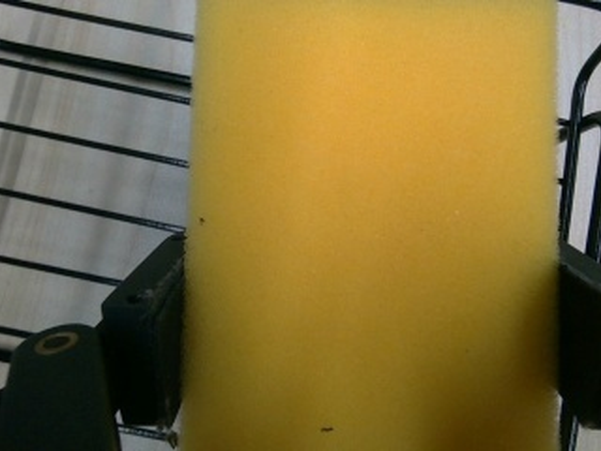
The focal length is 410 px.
Operator: Find the yellow sponge. Give the pixel, then the depth in m.
Robot: x=370, y=226, 0.067 metres
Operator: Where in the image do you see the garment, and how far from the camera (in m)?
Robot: The camera can't see the garment from here.
Operator: Camera-to-point at x=277, y=367 range? Answer in a sentence.
Robot: Its depth is about 0.070 metres.
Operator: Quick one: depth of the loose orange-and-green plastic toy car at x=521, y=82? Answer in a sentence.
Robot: I don't see the loose orange-and-green plastic toy car anywhere in the frame.
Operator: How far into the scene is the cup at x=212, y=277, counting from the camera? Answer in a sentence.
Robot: I'd need a view that shows the cup, and this one doesn't.
